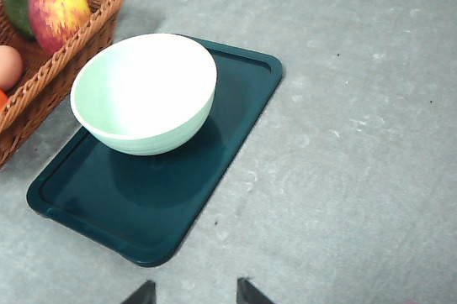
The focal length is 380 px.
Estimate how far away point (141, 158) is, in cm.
37.4
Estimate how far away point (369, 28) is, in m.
0.428
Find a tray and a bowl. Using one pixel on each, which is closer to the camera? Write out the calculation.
Tray: at (135, 205), depth ~ 34.4 cm
Bowl: at (141, 96), depth ~ 39.1 cm
Comparison: 34.4 < 39.1
Closer: tray
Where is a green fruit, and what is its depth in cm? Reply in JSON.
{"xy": [16, 16], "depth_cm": 44.0}
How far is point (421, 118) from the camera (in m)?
0.355
